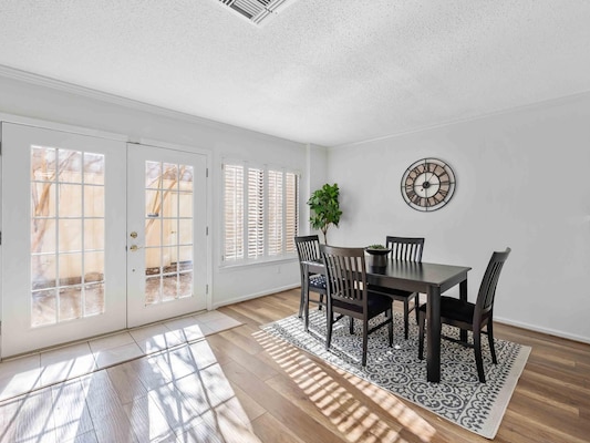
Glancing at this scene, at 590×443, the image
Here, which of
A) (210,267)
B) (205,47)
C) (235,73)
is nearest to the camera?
(205,47)

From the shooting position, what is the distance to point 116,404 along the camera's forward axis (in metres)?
2.05

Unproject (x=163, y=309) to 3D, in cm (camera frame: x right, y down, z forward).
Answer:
(-156, 105, 358)

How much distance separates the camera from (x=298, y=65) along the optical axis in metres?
2.48

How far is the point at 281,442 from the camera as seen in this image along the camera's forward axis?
1.71 m

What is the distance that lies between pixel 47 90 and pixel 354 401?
377cm

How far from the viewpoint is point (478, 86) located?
2.86m

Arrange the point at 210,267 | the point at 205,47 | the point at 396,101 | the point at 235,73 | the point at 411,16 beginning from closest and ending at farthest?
the point at 411,16, the point at 205,47, the point at 235,73, the point at 396,101, the point at 210,267

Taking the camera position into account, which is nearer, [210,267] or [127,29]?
[127,29]

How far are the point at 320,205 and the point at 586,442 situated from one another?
386 centimetres

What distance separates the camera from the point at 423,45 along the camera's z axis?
2.18 meters

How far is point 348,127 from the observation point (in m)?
4.23

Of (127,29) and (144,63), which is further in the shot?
(144,63)

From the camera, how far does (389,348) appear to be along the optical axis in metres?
2.84

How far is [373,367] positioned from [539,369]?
138cm

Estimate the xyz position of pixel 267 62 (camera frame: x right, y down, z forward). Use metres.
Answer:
(-0.22, -1.30, 2.43)

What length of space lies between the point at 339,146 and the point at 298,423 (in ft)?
14.5

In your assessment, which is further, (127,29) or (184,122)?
(184,122)

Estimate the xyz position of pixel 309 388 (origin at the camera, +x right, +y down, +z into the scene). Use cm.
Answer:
(11, 125, 224)

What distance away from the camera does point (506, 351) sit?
2.77 m

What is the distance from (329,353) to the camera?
2.76 m

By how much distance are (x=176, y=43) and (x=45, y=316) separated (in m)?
2.72

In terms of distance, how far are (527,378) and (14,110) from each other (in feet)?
15.9
